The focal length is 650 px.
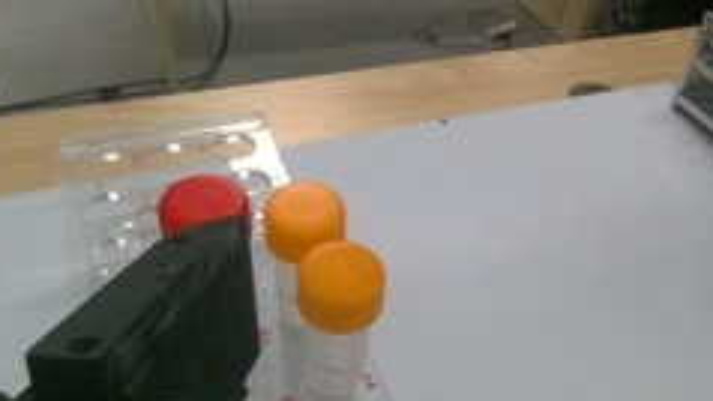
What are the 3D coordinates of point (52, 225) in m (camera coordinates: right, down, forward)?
(-0.142, 0.013, 0.334)

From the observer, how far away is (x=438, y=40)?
1.921 m

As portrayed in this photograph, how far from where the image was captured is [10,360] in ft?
0.904

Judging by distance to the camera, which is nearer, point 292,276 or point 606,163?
point 292,276

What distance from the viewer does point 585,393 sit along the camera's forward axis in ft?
0.876

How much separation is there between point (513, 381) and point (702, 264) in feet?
0.457

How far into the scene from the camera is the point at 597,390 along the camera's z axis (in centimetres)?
26.8

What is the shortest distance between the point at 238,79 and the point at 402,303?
1.462 metres

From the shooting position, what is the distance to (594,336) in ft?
0.953

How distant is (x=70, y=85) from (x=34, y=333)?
58.74 inches

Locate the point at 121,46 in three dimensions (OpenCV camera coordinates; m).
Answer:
(-0.587, -0.390, 1.789)

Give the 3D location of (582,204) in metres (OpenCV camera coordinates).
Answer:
(0.131, 0.002, 0.362)

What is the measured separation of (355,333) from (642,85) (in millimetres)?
395

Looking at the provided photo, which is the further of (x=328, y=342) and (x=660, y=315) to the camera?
(x=660, y=315)

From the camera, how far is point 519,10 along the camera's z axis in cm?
211.9

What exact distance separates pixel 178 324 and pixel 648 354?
0.265 m

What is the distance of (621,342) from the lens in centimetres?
28.8

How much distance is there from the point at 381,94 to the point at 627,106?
175mm

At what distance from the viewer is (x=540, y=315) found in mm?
299

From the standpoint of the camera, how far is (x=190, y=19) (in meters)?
1.875

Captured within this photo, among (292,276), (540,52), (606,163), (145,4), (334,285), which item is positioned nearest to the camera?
(334,285)

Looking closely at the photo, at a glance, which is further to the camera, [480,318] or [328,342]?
[480,318]

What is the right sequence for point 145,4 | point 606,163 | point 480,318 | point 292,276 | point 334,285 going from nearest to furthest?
point 334,285
point 292,276
point 480,318
point 606,163
point 145,4
